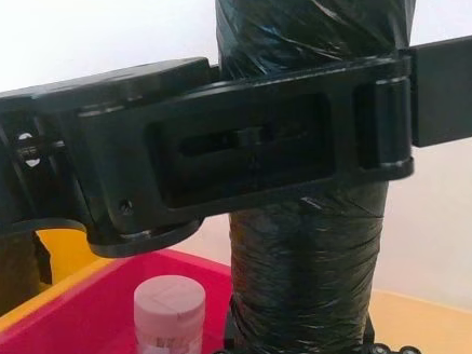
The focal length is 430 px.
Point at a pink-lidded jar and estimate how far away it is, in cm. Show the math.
Pixel: (169, 301)
Edge pixels: (136, 336), (201, 336)
Span in the image = 201 - 136 = 65 px
Real span ~ 4.4 cm
Distance = focal length * real span / span in the image = 430 * 4.4 / 65 = 29.1 cm
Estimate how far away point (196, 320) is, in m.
0.29
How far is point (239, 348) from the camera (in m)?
0.14
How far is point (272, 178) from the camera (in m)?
0.08
